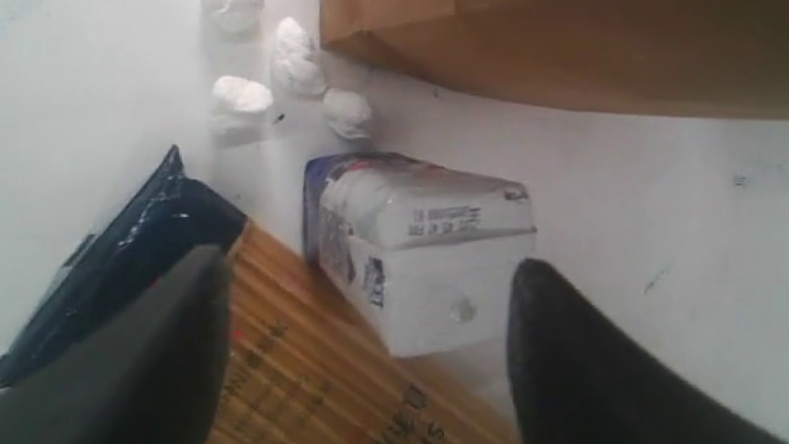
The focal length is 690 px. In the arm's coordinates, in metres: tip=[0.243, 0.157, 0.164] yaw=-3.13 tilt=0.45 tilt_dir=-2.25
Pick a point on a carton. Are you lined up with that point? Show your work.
Carton: at (418, 248)
Going straight down, the gripper lands at: (250, 193)
Error right in the image ≈ 0.024 m
Error up in the image ≈ 0.001 m
Image right, in the arm's axes = (cos(yaw), sin(yaw)) = (cos(-3.13), sin(-3.13)) = (-1.000, -0.012)
Image up, in the arm's axes = (-sin(yaw), cos(yaw)) = (0.012, -1.000)
Move = error right × image right + error up × image up = 0.024 × (-1.000, -0.012) + 0.001 × (0.012, -1.000) = (-0.024, -0.001) m
New position = tip + move = (0.243, 0.157) + (-0.024, -0.001) = (0.219, 0.156) m
Length of the move = √((-0.024)² + (-0.001)²) = 0.024 m
Lined up (within 0.02 m)? 0.024 ≥ 0.02, so no
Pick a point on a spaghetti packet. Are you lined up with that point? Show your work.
Spaghetti packet: at (335, 405)
Going straight down, the gripper lands at: (250, 193)
Error right in the image ≈ 0.028 m
Error up in the image ≈ -0.073 m
Image right, in the arm's axes = (cos(yaw), sin(yaw)) = (cos(-3.13), sin(-3.13)) = (-1.000, -0.012)
Image up, in the arm's axes = (-sin(yaw), cos(yaw)) = (0.012, -1.000)
Move = error right × image right + error up × image up = 0.028 × (-1.000, -0.012) + (-0.073) × (0.012, -1.000) = (-0.029, 0.073) m
New position = tip + move = (0.243, 0.157) + (-0.029, 0.073) = (0.214, 0.230) m
Length of the move = √((-0.029)² + 0.073²) = 0.079 m
Lined up (within 0.02 m)? 0.079 ≥ 0.02, so no
